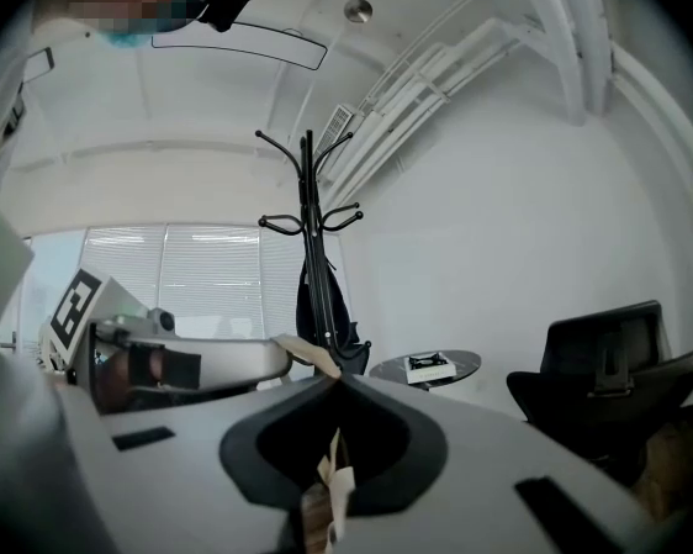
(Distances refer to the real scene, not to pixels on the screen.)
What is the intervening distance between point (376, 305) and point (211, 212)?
7.537ft

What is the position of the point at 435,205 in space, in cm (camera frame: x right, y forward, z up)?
(85.9, 164.3, 68.7)

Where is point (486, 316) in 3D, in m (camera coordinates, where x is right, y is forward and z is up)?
(1.101, 1.257, -0.301)

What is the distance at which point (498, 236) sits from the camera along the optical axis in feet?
3.84

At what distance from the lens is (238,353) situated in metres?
0.09

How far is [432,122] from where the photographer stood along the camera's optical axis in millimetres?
1539

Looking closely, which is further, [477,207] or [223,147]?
[223,147]

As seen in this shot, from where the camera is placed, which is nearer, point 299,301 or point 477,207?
point 299,301

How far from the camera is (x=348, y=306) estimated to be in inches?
94.20

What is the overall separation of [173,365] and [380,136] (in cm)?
213.0

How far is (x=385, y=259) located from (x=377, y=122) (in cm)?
147.7

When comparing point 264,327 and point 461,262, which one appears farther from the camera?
point 264,327

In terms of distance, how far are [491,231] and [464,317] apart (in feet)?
2.40

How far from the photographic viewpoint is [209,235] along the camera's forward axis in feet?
5.67

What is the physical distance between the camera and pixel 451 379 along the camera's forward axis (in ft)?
2.73

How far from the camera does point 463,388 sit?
4.499 feet

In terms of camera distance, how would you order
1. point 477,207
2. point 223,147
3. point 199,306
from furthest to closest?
point 223,147 > point 199,306 > point 477,207

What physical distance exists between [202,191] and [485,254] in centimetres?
296.1

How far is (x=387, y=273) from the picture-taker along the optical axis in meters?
2.20

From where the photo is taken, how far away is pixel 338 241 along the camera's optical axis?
261.2 cm

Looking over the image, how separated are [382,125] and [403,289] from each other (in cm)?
167.4

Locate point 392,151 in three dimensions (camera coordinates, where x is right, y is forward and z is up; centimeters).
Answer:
(50.2, 175.9, 134.4)

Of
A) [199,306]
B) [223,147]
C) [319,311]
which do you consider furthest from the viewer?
[223,147]
